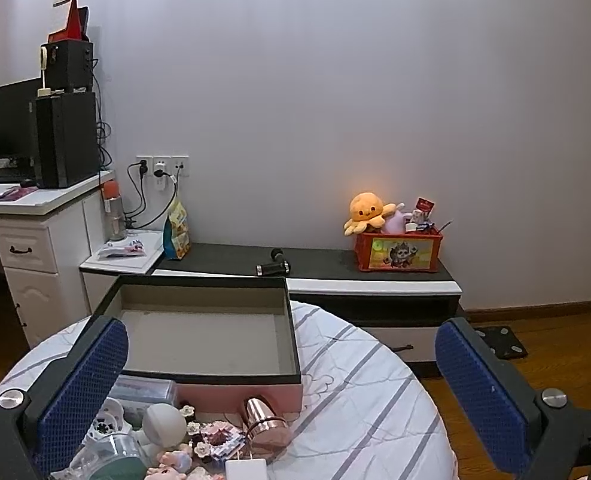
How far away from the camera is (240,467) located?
0.988 feet

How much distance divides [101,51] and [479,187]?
182.1cm

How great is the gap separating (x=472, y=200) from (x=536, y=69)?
2.391ft

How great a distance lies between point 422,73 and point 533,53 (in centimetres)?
61.6

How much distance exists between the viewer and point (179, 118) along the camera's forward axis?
1441mm

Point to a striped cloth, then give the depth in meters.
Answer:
[370, 405], 0.407 meters

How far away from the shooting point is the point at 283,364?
472mm

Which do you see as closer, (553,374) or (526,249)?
(553,374)

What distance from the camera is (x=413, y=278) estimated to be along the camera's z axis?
138.0 centimetres

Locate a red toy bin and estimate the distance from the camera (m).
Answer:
(398, 253), 1.407 m

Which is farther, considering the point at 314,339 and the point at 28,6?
the point at 28,6

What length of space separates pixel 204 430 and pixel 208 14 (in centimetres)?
149.2

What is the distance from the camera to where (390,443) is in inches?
13.78

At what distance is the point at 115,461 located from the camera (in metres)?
0.259

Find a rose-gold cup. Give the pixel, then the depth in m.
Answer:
(265, 423), 0.339 m

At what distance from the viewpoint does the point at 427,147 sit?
4.848 ft

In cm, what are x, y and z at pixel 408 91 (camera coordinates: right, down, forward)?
(47.8, -60.9, 139.7)

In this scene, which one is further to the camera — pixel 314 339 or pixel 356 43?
pixel 356 43

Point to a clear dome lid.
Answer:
(116, 459)

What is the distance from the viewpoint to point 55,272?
111.4 cm

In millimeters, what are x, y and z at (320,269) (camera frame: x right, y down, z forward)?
(96, 116, 1426)
